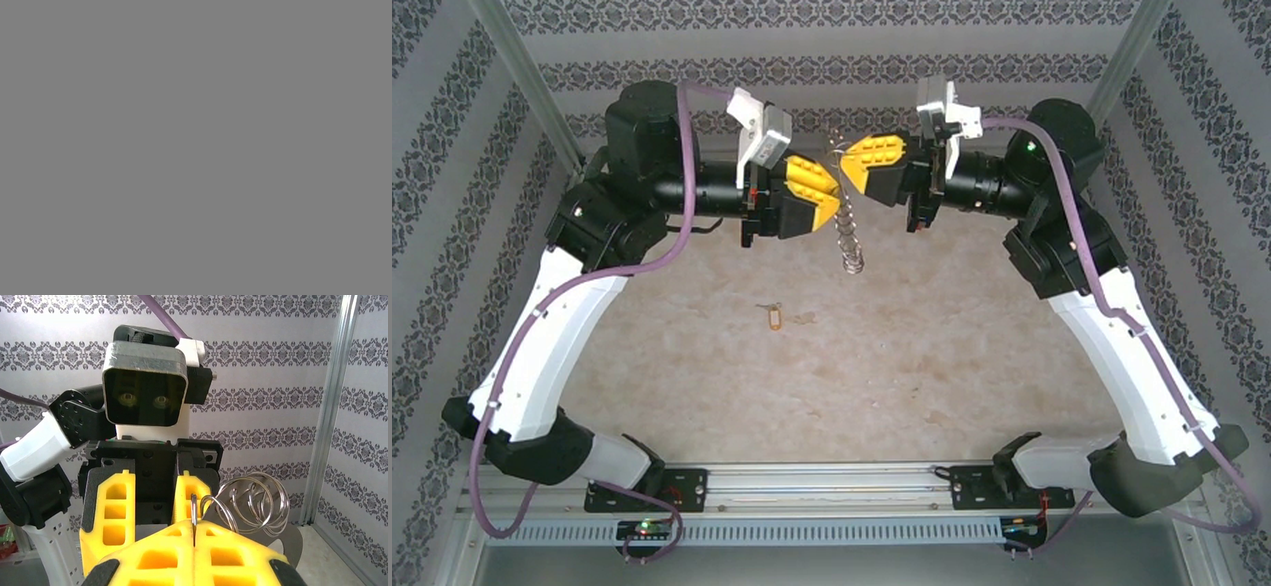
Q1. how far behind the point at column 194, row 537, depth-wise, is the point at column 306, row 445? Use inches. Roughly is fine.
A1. 30 inches

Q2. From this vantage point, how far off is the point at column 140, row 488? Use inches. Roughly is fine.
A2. 7 inches

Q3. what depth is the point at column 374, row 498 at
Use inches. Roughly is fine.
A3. 26 inches

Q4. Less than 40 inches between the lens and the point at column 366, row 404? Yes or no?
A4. yes

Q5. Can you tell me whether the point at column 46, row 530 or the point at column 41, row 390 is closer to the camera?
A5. the point at column 46, row 530

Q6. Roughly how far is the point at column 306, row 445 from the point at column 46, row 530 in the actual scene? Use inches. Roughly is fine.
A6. 31 inches

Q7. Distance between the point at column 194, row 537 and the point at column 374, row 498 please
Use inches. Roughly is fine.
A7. 31 inches

